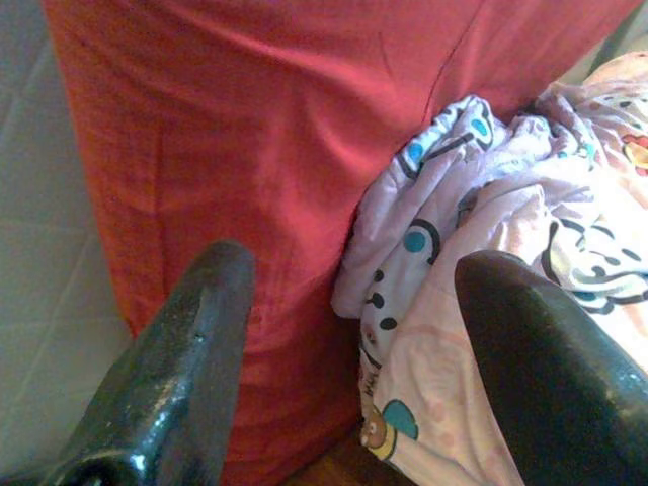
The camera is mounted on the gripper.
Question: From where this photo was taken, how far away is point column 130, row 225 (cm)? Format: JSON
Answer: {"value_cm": 27}

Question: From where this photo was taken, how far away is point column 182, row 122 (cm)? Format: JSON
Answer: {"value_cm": 22}

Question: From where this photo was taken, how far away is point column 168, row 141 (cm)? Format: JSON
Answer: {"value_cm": 23}

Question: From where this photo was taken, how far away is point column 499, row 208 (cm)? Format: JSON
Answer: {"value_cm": 44}

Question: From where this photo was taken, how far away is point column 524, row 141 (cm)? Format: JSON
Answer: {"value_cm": 53}

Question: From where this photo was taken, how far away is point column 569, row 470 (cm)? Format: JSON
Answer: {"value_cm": 6}

